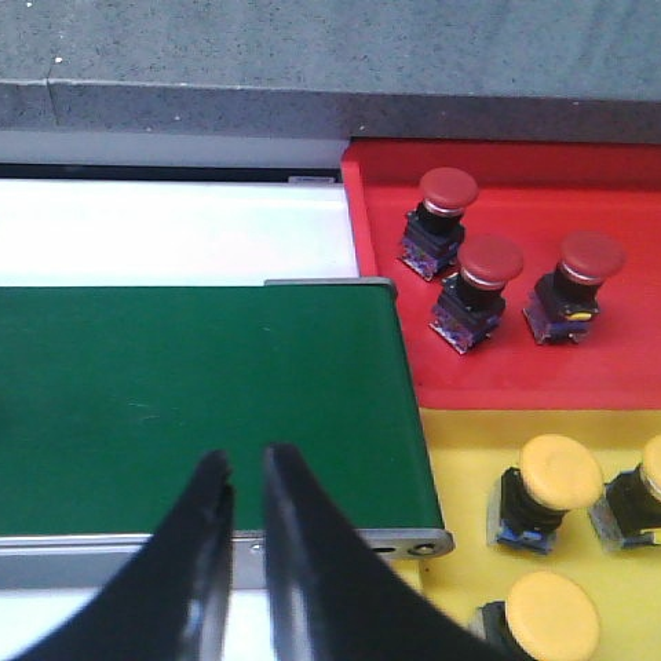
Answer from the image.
1. If you had to point to where the red button @ (490, 260) is, would you point left or right of centre?
right
2. Which statement about distance from the camera is false: the yellow button @ (552, 618) is nearer or the red button @ (490, 260) is nearer?
the red button is nearer
3. Would nudging the camera leftward bring the red button @ (490, 260) closer to the middle of the view?
no
4. Pushing the yellow button @ (552, 618) from its left side in the image, would it travel toward the middle or the edge of the photo?
the edge
5. In a 180-degree rotated copy of this photo, is the gripper to the left of the yellow button @ (552, 618)?
no
